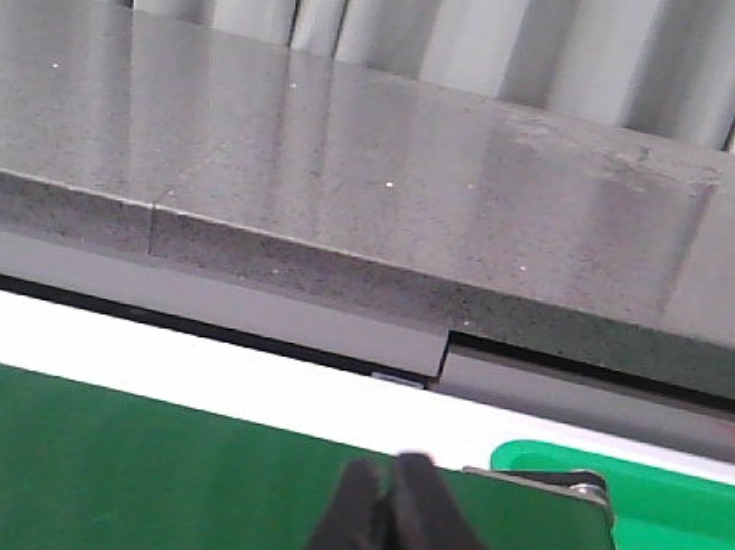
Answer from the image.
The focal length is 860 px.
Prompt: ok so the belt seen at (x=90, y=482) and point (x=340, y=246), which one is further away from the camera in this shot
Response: point (x=340, y=246)

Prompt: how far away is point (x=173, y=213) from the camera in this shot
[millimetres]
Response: 603 mm

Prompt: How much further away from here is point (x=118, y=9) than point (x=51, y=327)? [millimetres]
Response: 526 mm

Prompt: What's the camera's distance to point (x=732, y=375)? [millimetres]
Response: 595 mm

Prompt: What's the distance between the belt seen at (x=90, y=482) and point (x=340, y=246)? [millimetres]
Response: 271 mm

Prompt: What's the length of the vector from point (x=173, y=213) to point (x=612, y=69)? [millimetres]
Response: 726 mm

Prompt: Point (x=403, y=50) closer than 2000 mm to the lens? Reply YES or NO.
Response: YES

